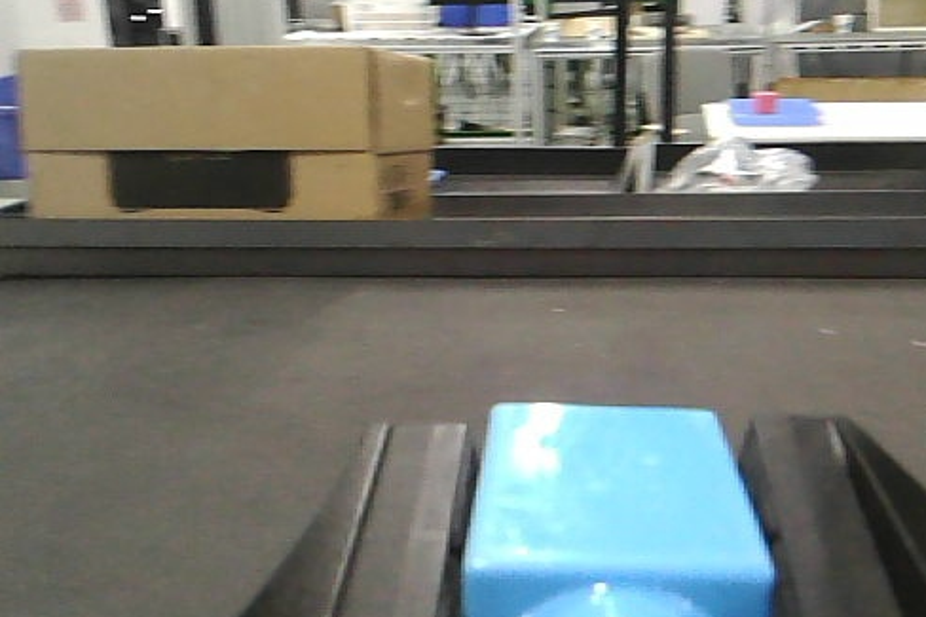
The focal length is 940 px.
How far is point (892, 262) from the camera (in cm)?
111.2
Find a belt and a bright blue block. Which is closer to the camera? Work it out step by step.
Belt: at (226, 382), depth ≈ 90.4 cm
Bright blue block: at (615, 523), depth ≈ 8.8 cm
Compare the depths: 8.8 < 90.4
Closer to the camera: bright blue block
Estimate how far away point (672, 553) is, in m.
0.085
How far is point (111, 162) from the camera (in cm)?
118.1
